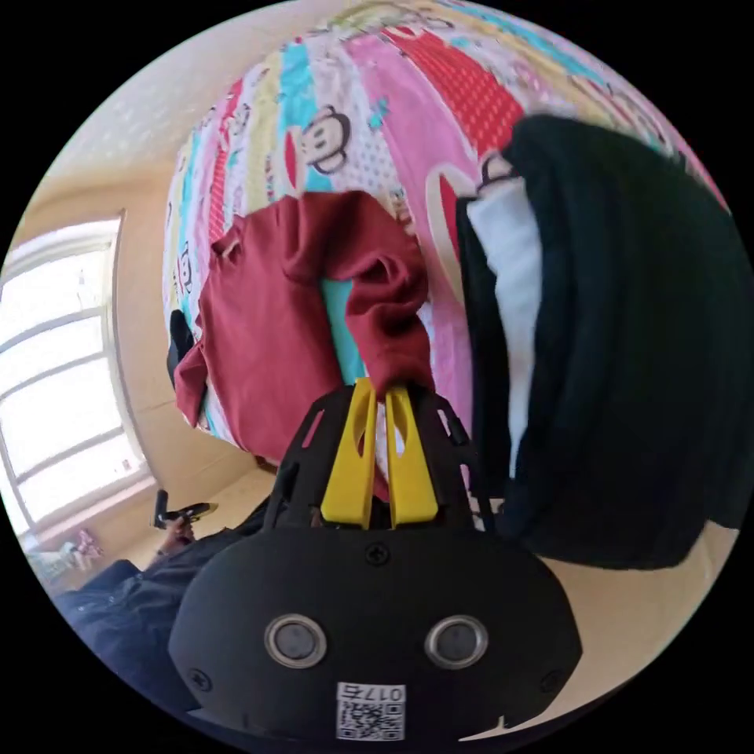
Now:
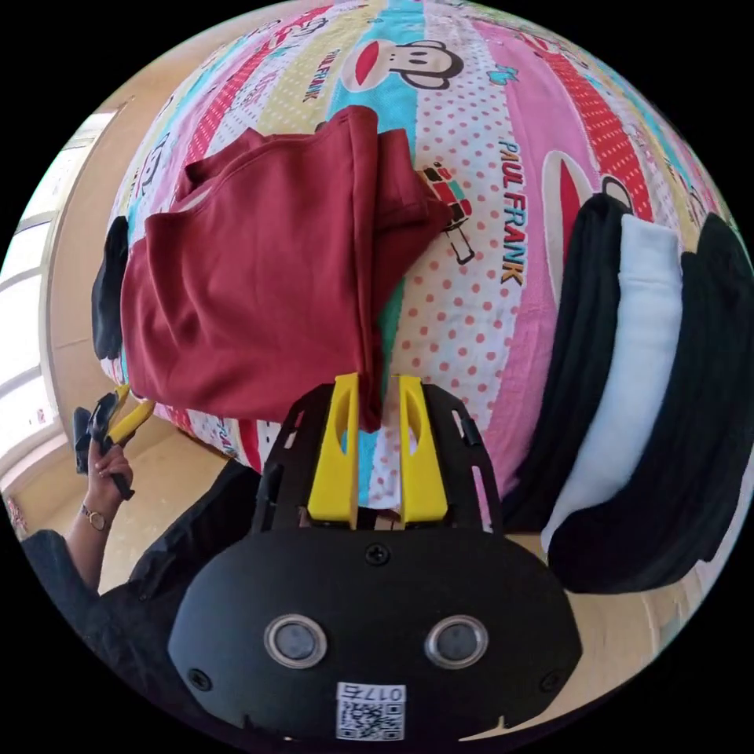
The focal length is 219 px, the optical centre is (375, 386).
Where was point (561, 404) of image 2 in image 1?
[481, 373]
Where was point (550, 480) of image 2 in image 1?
[501, 438]
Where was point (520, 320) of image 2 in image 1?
[437, 323]
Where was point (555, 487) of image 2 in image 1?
[510, 444]
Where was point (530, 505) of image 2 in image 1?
[497, 464]
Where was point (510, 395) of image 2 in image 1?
[448, 377]
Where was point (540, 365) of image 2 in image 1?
[464, 349]
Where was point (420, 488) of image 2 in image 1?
moved
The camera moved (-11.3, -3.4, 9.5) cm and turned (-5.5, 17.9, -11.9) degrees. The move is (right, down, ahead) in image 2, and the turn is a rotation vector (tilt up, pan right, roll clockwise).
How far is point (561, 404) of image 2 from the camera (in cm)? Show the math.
Same point in image 1: (481, 373)
Lens distortion: too large to triangulate
Depth by eye ≈ 14.4 cm
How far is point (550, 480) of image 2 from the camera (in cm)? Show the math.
Same point in image 1: (501, 438)
Lens distortion: too large to triangulate
Depth by eye ≈ 15.8 cm
